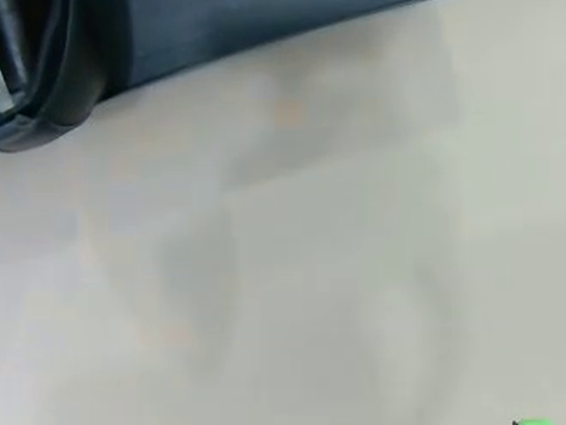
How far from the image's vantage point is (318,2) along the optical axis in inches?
10.70

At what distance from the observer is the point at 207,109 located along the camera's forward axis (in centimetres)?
34.4

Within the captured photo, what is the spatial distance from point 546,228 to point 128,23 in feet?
0.838

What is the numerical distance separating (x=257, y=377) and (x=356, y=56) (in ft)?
0.641

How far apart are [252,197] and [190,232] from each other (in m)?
0.041

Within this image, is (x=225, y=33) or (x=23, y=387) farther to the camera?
(x=23, y=387)

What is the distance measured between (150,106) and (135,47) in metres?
0.070

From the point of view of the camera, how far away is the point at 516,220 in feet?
1.137

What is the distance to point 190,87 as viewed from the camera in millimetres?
342

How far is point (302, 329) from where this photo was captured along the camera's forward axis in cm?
36.2

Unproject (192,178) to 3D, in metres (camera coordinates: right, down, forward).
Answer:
(-0.051, -0.019, 0.350)

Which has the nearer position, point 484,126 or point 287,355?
point 484,126

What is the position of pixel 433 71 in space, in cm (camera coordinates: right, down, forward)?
(8.3, -7.9, 33.6)

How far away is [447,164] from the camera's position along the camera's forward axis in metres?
0.343

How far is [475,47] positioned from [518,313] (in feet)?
0.523

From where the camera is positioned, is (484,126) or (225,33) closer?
(225,33)

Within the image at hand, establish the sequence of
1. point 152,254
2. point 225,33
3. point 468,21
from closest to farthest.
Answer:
point 225,33
point 468,21
point 152,254

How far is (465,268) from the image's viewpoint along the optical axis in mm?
352

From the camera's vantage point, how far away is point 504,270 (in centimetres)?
35.2

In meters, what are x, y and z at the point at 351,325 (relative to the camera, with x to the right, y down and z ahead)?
(0.040, 0.066, 0.360)

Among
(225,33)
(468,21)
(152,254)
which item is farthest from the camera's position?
(152,254)

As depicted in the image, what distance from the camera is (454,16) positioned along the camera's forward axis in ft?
1.084

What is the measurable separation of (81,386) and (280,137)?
19.8cm
